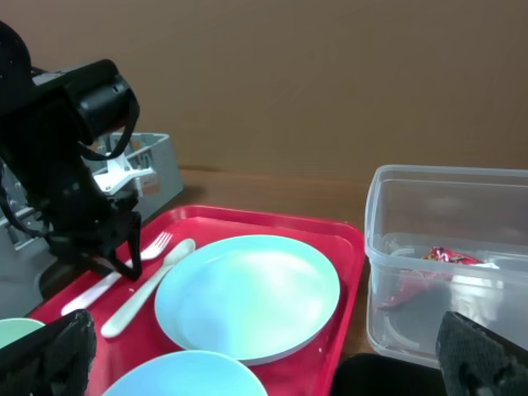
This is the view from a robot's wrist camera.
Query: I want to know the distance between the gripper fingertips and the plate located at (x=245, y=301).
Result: 27.9 centimeters
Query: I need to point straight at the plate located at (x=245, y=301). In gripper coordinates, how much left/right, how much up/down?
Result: left 2.2 centimeters and down 17.7 centimeters
